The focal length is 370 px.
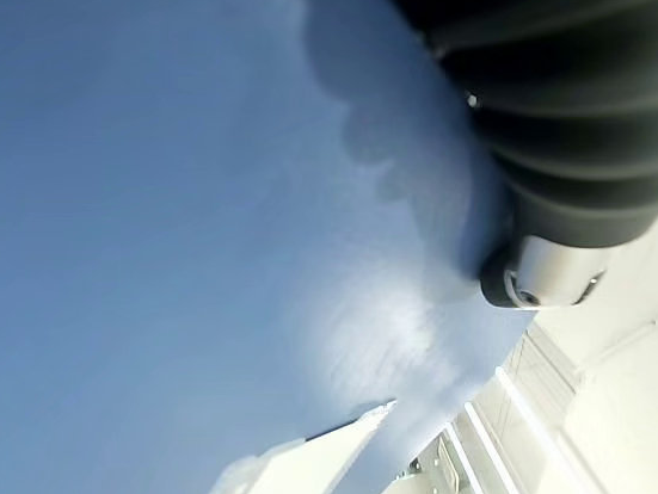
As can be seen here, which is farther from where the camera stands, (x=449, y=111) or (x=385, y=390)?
(x=385, y=390)

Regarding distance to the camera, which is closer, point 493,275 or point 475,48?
point 475,48

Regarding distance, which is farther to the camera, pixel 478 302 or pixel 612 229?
pixel 478 302

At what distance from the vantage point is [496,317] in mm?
112

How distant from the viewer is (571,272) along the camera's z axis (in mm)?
74

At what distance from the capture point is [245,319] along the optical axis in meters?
0.068

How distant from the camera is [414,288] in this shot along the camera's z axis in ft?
0.287

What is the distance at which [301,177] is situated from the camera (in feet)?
0.202

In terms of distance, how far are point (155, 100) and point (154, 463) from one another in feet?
0.222

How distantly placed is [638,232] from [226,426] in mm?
89

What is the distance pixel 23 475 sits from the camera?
0.061m

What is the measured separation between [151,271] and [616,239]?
0.081 m

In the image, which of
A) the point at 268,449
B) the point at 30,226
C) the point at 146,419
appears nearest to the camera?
the point at 30,226

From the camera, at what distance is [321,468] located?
102 millimetres

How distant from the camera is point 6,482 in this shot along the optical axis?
0.059m

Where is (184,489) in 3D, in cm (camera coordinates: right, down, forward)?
(-3.2, 5.4, 8.1)

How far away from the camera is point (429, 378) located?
0.355ft

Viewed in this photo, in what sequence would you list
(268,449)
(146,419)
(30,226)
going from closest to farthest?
1. (30,226)
2. (146,419)
3. (268,449)

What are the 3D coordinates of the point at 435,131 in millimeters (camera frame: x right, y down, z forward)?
(19, -20, 68)

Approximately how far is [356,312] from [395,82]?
0.045 meters

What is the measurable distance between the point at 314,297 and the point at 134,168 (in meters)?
0.038

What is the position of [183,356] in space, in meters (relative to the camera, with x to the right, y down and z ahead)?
(-0.025, 0.019, 0.065)

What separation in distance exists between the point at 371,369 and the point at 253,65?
0.072 m
